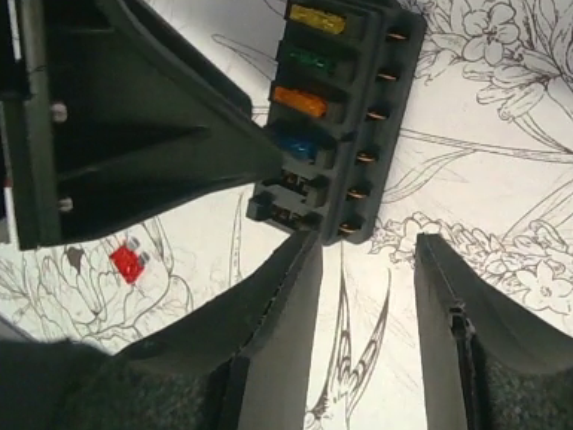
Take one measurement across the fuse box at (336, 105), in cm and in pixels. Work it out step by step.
Real size ≈ 5.0 cm
Endpoints: (272, 89), (401, 122)
Size in the image = √((401 − 272)² + (122 − 89)²) = 133 px
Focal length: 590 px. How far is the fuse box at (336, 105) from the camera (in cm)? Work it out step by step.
Distance from the camera = focal length × real size / size in the image = 590 × 5.0 / 133 = 22.2 cm
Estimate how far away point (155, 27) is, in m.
0.20
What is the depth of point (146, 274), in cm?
31.0
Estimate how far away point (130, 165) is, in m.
0.18
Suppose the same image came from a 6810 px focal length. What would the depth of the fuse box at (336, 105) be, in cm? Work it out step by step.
Distance from the camera = focal length × real size / size in the image = 6810 × 5.0 / 133 = 256.0 cm
